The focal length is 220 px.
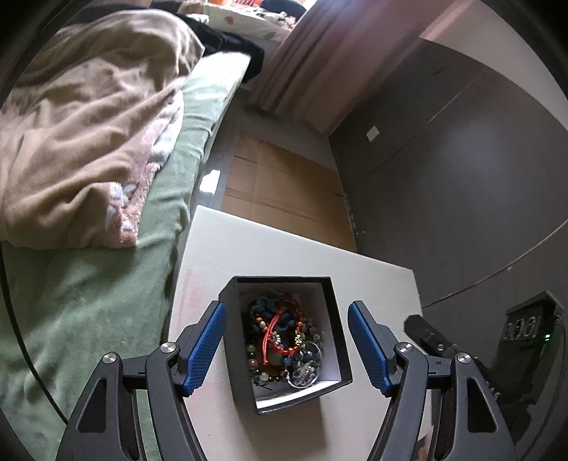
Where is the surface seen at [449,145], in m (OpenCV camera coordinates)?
(0.695, -0.428, 0.659)

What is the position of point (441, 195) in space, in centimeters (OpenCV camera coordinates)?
(61.7, -20.1, 69.3)

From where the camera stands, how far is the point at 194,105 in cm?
35.9

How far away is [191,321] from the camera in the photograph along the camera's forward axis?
18.9 cm

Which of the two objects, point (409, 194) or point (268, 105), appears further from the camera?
point (268, 105)

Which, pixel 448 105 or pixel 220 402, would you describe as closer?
pixel 220 402

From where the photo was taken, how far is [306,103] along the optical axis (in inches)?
49.98

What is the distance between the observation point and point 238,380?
6.13 inches

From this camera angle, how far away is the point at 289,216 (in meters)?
0.967

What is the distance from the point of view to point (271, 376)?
0.173 meters

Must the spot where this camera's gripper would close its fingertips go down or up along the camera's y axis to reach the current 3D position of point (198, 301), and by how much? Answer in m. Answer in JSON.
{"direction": "down", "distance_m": 0.020}

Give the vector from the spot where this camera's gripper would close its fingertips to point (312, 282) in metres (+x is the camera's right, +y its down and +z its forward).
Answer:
(0.027, 0.001, 0.087)

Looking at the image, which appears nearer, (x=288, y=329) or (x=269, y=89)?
(x=288, y=329)

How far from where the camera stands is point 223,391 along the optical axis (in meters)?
0.169

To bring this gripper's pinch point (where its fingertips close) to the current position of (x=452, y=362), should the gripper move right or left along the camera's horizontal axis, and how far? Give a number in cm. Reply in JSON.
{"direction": "right", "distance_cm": 7.1}

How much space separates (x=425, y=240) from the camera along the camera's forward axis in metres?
0.735

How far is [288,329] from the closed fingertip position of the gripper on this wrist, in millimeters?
85

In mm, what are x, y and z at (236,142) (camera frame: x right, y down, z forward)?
(-261, -556, 1050)

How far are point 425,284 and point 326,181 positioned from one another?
0.820m

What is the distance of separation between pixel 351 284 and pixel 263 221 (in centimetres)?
62.1

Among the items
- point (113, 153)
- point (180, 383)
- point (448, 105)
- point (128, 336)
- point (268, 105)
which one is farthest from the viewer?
point (268, 105)

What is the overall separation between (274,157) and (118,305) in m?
1.121

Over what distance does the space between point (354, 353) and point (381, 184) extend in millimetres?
965

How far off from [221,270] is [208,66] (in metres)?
0.667

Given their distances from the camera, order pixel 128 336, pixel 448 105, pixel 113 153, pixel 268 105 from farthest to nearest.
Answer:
pixel 268 105 → pixel 448 105 → pixel 113 153 → pixel 128 336

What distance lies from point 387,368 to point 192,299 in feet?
0.613

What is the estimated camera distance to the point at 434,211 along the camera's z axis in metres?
0.716
